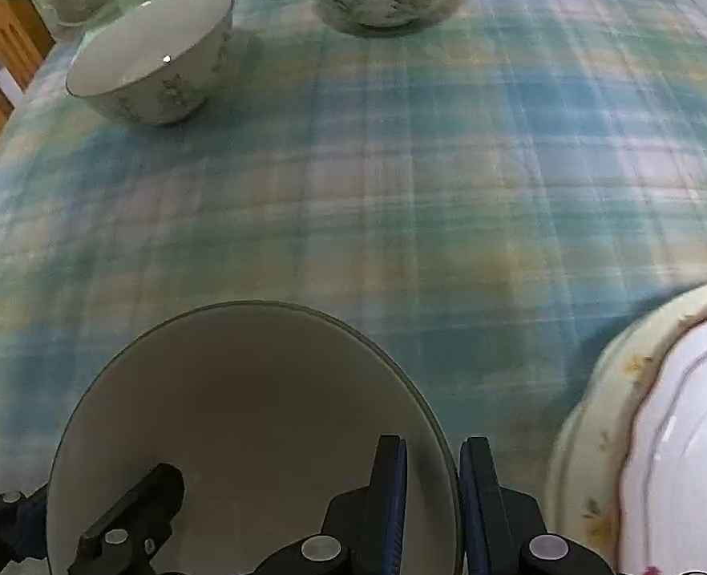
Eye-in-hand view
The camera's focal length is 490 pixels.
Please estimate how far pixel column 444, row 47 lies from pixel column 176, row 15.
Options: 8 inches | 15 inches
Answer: 8 inches
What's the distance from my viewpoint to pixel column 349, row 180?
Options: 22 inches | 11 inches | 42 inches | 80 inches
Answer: 11 inches
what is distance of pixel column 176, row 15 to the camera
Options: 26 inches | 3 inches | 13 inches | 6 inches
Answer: 13 inches
